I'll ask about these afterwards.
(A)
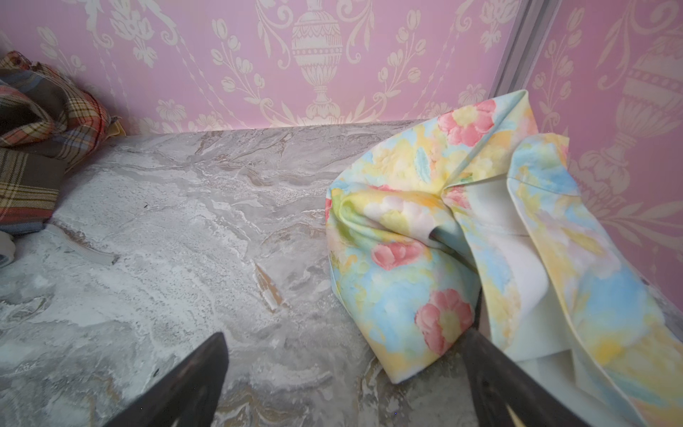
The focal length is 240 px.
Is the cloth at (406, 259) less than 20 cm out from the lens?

Yes.

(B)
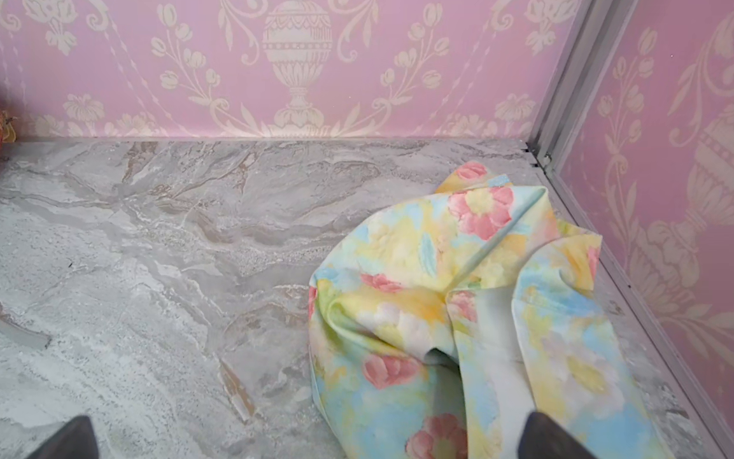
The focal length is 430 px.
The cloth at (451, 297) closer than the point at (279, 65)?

Yes.

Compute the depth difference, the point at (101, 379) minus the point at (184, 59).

Roughly -16.8 cm.

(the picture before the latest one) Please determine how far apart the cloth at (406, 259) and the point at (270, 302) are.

That's roughly 11.5 cm.

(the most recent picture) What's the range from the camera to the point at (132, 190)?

About 43.7 cm.

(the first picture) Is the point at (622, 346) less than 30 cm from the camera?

Yes.

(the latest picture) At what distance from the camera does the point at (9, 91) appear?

That's 46.3 cm.

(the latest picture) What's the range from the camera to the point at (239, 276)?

I'd estimate 37.9 cm.

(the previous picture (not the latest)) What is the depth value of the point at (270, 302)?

The depth is 19.7 cm.

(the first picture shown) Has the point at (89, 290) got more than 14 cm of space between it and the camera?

Yes.

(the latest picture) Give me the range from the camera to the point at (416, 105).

I'd say 55.2 cm.

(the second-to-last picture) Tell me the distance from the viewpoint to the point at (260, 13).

The camera is 35.5 cm from the point at (260, 13).

